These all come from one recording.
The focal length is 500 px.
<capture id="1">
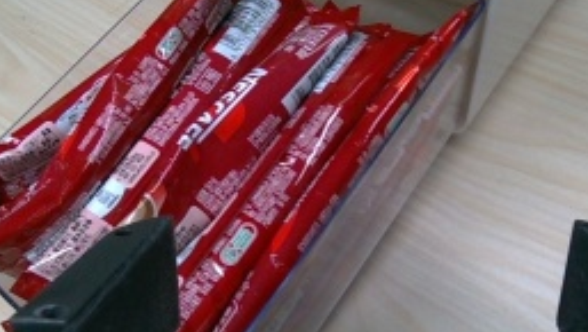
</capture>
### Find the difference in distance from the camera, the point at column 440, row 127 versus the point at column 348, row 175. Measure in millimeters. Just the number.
45

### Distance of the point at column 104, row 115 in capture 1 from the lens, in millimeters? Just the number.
175

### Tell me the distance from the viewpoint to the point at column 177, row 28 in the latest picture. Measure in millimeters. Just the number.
193

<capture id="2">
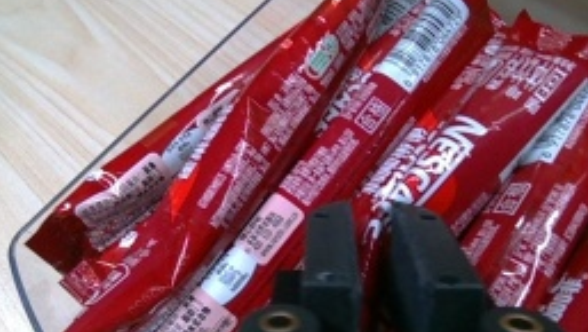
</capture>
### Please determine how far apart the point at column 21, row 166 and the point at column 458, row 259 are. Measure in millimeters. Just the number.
207

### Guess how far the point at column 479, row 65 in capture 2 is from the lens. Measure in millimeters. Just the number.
140

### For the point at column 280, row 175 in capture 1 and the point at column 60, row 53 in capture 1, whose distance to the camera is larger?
point at column 60, row 53 in capture 1

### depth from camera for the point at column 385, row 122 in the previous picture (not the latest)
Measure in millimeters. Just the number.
153

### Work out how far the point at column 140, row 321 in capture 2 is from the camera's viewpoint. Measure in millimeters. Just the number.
111

